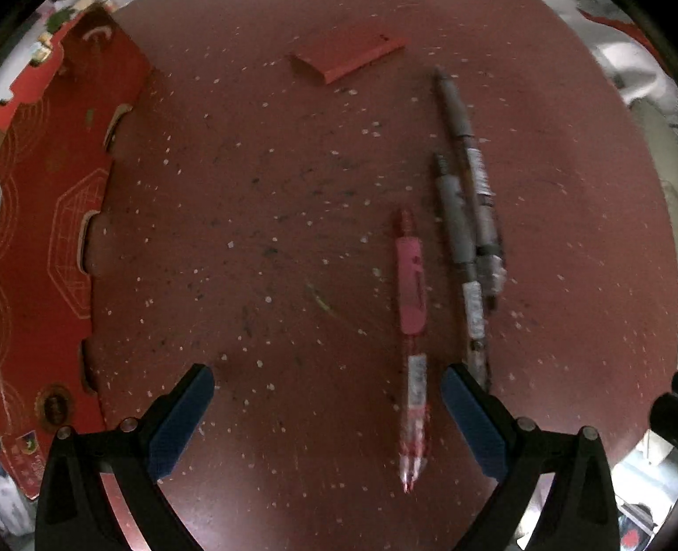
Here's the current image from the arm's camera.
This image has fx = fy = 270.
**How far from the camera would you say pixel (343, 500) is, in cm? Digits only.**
11.4

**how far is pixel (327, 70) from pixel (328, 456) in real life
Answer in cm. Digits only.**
21.1

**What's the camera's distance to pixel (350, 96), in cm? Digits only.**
12.5

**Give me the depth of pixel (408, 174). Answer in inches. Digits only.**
4.8

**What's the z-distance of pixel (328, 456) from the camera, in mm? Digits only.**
116

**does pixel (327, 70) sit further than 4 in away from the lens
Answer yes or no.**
yes

